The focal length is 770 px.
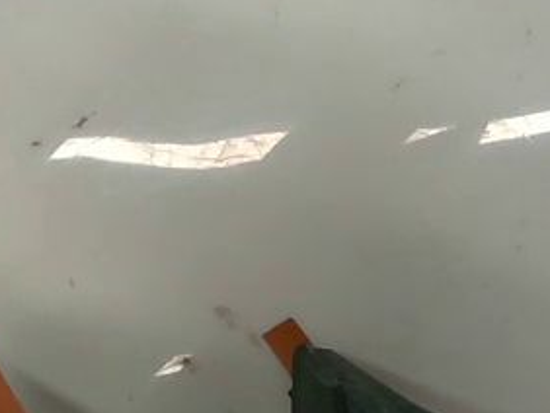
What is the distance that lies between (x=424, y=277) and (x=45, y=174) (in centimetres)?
8.0

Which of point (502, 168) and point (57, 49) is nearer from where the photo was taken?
point (502, 168)

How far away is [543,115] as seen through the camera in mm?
142

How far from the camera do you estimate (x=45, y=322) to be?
156 mm

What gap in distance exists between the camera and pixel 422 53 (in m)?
0.14

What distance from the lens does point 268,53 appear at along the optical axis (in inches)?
5.97

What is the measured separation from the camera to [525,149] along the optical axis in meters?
0.14

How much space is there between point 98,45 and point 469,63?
7.5 cm

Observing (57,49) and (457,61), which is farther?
(57,49)

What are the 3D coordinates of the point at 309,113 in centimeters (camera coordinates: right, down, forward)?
(0.6, -1.7, 14.9)

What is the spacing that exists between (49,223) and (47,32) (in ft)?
0.15

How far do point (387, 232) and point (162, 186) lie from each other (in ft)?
0.15

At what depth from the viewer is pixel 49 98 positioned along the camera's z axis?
0.17 meters

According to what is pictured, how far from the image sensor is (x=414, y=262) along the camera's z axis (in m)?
0.15

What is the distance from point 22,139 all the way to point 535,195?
10.4 cm

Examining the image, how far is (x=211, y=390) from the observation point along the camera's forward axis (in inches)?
5.98

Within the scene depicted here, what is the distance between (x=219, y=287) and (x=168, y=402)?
0.03 meters

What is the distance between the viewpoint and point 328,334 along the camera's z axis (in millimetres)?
149

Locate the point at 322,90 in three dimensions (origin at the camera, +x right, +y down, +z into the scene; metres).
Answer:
(0.008, -0.021, 0.148)

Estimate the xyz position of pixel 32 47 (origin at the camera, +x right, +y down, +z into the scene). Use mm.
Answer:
(-55, -37, 171)
